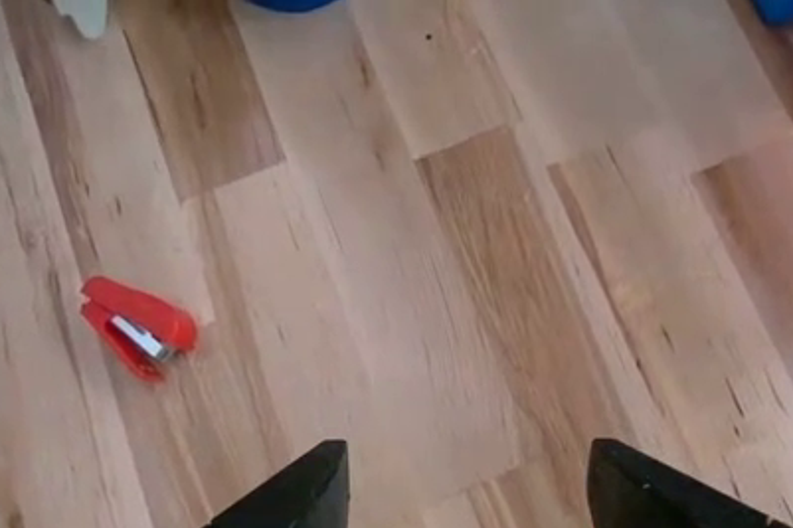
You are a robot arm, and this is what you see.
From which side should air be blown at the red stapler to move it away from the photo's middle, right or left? right
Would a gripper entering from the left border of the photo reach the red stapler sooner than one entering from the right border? yes
